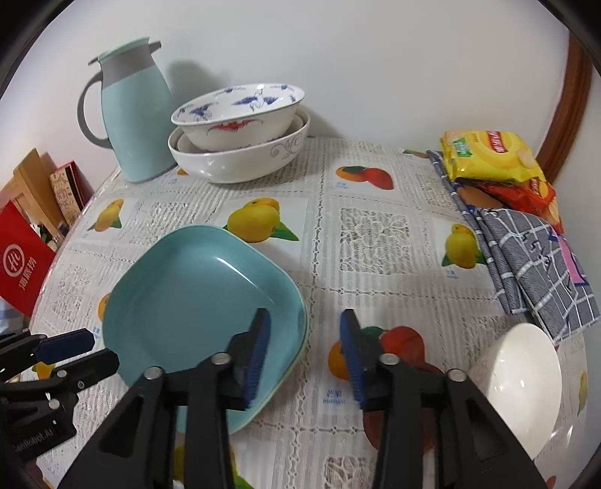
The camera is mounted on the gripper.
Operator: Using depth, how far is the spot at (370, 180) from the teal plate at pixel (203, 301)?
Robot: 10.0 in.
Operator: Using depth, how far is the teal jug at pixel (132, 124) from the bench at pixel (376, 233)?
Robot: 14.5 in.
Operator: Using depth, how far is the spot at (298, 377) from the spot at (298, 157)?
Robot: 11.5 in.
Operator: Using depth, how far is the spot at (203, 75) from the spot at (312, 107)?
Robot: 8.2 in.
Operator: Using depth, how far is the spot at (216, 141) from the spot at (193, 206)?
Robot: 3.4 in.
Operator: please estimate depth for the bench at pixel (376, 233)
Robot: 9.4 in.
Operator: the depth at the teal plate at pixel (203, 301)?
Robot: 6.7 in.
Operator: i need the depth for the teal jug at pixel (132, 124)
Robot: 8.8 in.
